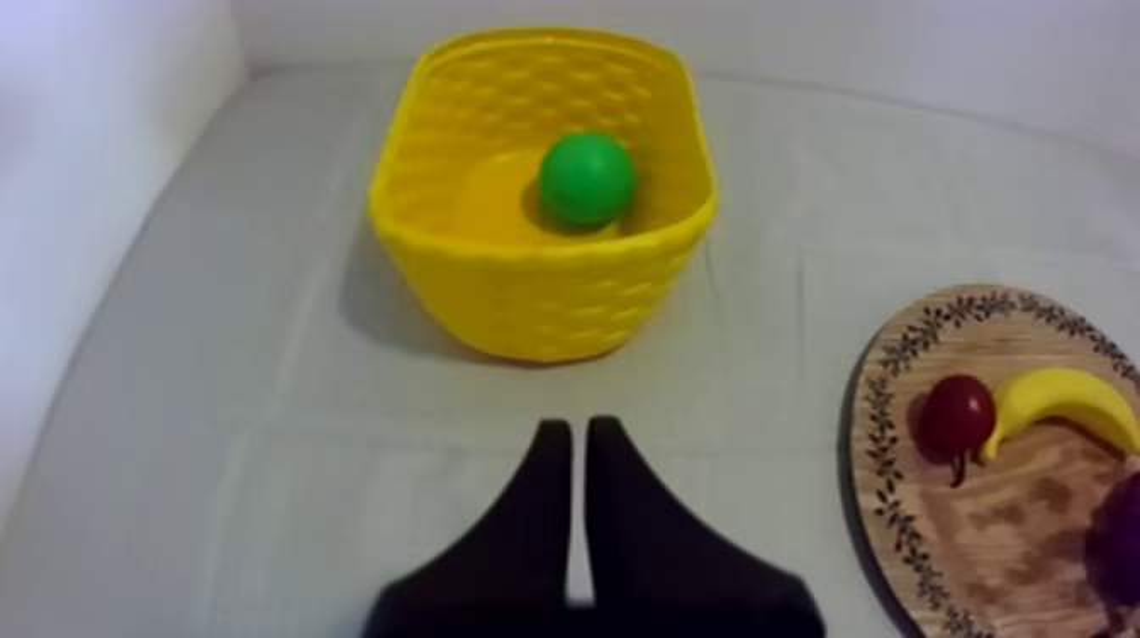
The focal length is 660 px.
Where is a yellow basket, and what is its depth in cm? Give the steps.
Location: (540, 296)
Edge pixels: (370, 195), (715, 195)
Size in the image = 715 - 370 = 345 px
Physical size ≈ 19.0 cm
Distance from the camera = focal length × physical size / size in the image = 660 × 19.0 / 345 = 36.3 cm
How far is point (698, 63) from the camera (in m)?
0.597
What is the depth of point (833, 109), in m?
0.579
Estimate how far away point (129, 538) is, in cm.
33.7
